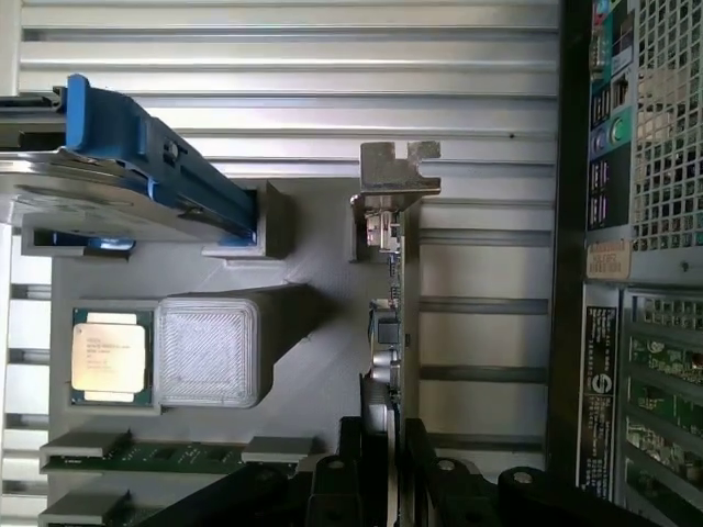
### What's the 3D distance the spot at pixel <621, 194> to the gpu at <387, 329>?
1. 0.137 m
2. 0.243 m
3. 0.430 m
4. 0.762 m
1.

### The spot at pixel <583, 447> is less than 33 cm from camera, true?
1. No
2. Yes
2.

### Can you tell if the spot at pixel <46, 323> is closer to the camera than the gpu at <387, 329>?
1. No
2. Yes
1.

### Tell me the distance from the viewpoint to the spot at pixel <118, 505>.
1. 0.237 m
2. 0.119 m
1.

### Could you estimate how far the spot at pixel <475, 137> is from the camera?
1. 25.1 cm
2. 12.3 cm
1.

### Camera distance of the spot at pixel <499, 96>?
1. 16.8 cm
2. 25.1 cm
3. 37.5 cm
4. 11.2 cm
2.

